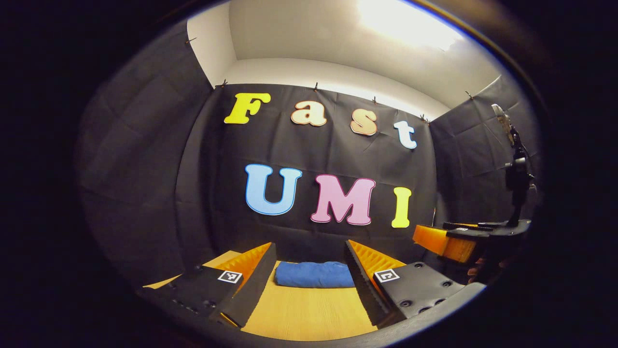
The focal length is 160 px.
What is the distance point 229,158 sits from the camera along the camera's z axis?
851 mm

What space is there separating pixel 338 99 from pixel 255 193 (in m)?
0.961

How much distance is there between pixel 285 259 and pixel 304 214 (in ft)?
1.078

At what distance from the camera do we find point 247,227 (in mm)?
787

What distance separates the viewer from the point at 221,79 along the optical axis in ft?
3.502

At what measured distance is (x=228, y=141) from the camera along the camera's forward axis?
0.876 m

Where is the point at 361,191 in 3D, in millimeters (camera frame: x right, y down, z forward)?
(310, 94, 853)

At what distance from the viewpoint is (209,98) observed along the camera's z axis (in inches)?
36.30

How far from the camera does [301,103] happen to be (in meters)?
0.988

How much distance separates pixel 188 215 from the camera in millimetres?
716

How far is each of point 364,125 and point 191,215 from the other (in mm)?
1331

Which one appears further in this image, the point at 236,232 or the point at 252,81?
the point at 252,81

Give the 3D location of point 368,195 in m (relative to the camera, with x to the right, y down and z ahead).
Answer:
(0.352, 0.117, 0.848)

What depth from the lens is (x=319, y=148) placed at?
2.985 ft

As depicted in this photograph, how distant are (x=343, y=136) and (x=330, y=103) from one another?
1.099 feet

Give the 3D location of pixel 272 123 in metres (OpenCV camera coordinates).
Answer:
(-0.236, -0.395, 0.931)

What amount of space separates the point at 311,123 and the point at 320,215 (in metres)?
0.644

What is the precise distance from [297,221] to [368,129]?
0.829 m

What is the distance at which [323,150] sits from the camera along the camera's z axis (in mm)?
910
